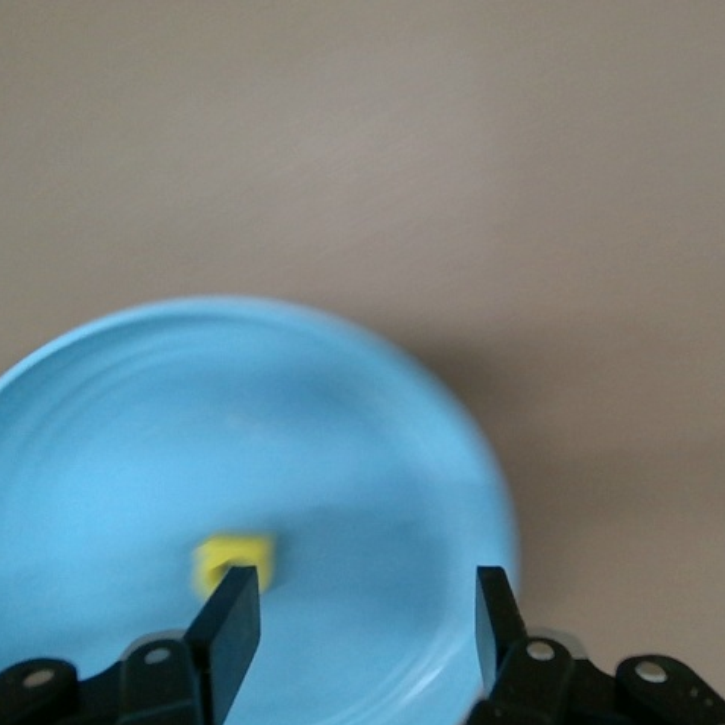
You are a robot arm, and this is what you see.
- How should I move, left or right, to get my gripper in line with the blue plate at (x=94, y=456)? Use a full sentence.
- To bring the tool in line with the blue plate at (x=94, y=456), nudge it left.
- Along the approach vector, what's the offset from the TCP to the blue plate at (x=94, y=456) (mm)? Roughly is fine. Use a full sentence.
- Projected onto the approach axis, the distance from the fingertips to the blue plate at (x=94, y=456) comes to 42 millimetres.
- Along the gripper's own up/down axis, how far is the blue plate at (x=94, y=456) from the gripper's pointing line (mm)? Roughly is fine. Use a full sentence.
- Aligning the fingers with the blue plate at (x=94, y=456), as seen in the wrist camera, takes a vertical move of 29 millimetres up.
